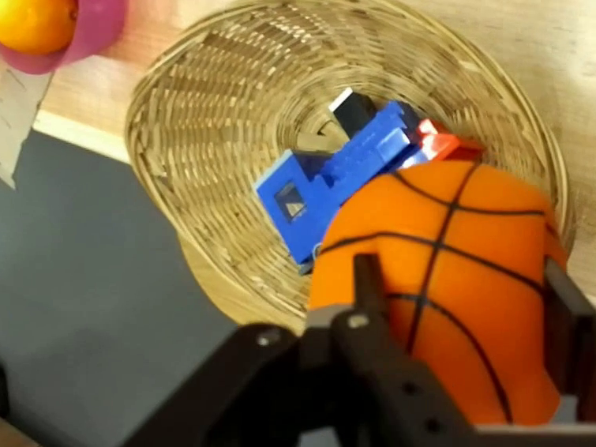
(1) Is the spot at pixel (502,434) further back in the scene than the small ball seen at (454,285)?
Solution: No
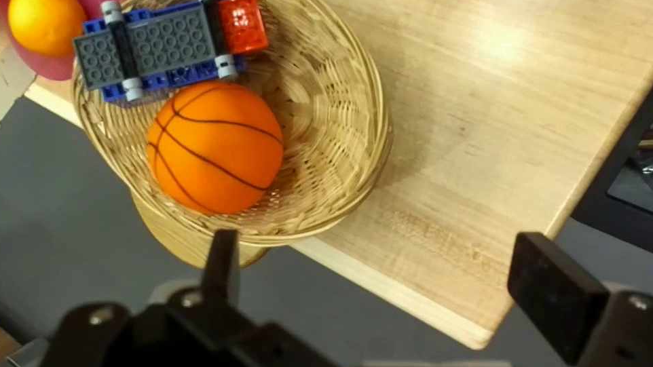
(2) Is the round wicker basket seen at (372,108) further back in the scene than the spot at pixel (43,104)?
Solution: No
